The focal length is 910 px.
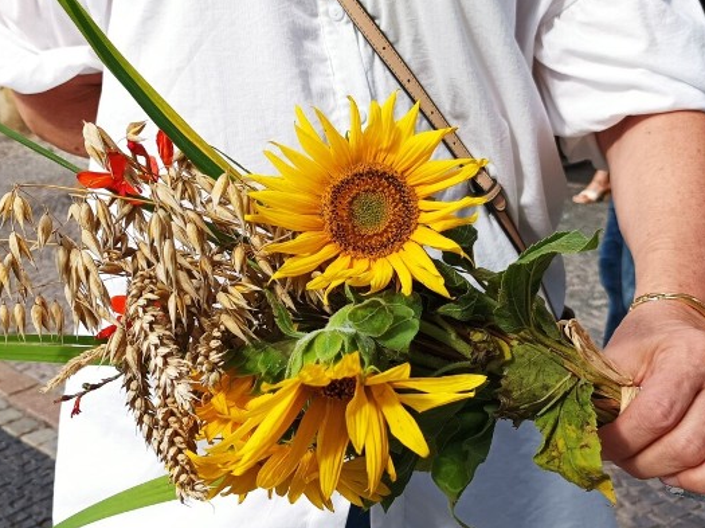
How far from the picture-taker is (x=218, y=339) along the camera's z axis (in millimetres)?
676

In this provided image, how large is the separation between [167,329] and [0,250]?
17cm

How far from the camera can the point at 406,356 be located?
0.77 m

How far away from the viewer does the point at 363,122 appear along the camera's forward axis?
1168 millimetres

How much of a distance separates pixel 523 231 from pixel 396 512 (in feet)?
1.35

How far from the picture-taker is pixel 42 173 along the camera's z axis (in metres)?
7.98

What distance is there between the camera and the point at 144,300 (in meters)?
0.65

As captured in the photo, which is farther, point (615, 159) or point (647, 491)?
point (647, 491)

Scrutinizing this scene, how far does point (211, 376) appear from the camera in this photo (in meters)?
0.66

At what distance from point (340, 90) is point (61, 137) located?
580 mm

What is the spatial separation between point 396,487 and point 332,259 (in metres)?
0.25

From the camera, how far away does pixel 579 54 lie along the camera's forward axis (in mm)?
1164

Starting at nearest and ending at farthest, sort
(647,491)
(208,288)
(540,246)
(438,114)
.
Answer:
(208,288) < (540,246) < (438,114) < (647,491)

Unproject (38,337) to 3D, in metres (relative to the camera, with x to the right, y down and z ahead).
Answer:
(-0.27, 0.06, 0.78)

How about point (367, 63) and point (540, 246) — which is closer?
point (540, 246)

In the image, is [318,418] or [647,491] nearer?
[318,418]

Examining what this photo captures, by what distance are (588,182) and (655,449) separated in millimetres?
5877

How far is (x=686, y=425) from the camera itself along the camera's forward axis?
805 millimetres

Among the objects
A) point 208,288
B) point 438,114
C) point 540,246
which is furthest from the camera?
point 438,114

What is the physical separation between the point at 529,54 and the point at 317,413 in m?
0.70

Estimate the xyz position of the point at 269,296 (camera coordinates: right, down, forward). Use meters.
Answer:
(-0.07, 0.03, 0.72)

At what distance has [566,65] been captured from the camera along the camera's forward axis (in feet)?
3.89

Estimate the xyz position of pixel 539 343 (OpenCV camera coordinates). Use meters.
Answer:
(0.17, 0.07, 0.85)
